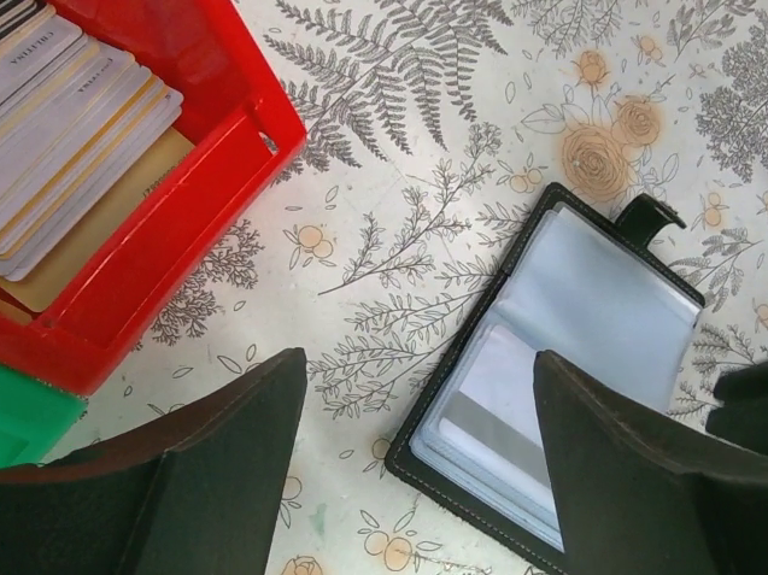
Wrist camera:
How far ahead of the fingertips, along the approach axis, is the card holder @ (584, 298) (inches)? The card holder @ (584, 298) is 2.9 in ahead.
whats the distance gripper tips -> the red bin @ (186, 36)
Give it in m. About 0.132 m from the red bin @ (186, 36).
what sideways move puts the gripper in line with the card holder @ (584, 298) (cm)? Estimate: 7.5 cm to the right.
